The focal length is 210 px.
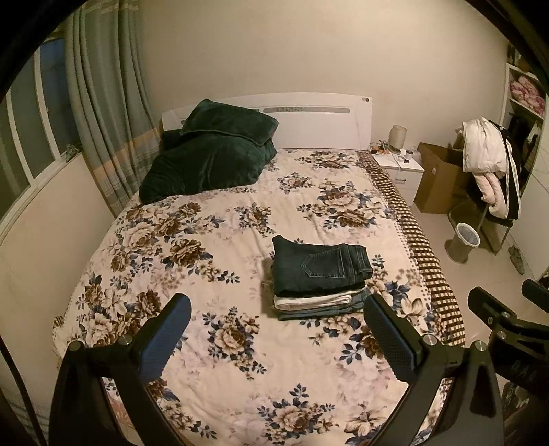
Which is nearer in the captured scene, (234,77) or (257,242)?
(257,242)

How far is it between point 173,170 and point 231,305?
0.93 m

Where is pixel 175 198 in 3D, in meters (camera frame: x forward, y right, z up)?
(1.144, -0.590, 0.199)

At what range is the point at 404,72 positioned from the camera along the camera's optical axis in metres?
1.10

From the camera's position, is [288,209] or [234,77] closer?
[288,209]

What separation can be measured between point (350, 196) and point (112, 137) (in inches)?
63.09

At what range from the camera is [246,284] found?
0.72 m

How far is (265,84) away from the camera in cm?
133.1

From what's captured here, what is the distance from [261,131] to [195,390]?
1.44 metres

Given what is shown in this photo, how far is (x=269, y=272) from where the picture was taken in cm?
74.7

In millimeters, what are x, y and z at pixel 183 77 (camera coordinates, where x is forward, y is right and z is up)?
(1251, -739, 1253)

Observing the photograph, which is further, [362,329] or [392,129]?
[392,129]

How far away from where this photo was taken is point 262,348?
21.69 inches

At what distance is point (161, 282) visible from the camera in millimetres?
727

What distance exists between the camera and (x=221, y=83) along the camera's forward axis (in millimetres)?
1319

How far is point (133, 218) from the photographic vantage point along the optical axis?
1.02 m

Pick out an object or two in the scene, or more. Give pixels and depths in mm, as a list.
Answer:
- floral bed [192,247]: 858 mm

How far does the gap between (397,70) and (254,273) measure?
1837 mm
